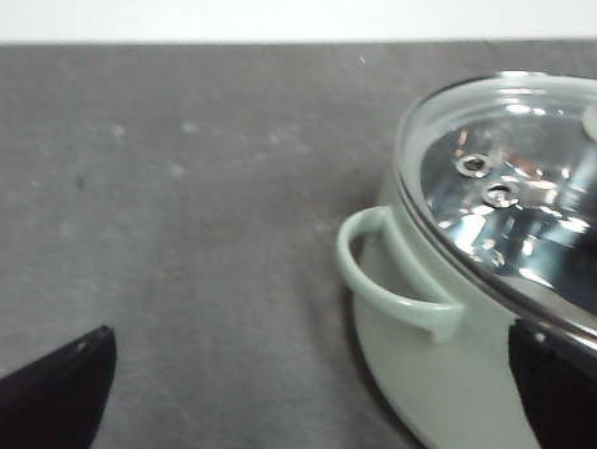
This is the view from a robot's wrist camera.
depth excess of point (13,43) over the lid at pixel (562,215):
10.2 in
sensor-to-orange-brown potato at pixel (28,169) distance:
Not found
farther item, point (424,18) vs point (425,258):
Point (424,18)
